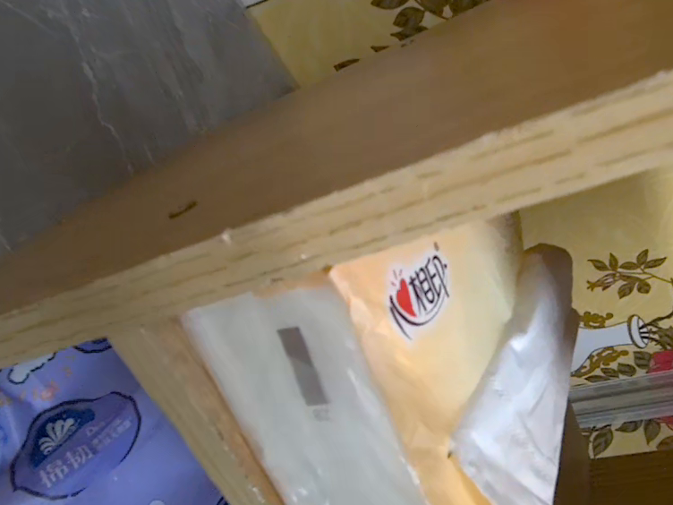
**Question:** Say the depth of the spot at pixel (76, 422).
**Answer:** Somewhere near 23.7 cm.

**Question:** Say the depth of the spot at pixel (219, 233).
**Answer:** Somewhere near 11.5 cm.

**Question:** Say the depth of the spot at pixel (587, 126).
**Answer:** Somewhere near 7.9 cm.

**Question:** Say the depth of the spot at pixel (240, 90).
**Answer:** Somewhere near 47.6 cm.

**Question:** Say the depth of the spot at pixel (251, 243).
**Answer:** Somewhere near 11.2 cm.

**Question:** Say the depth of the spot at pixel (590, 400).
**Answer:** Somewhere near 79.0 cm.

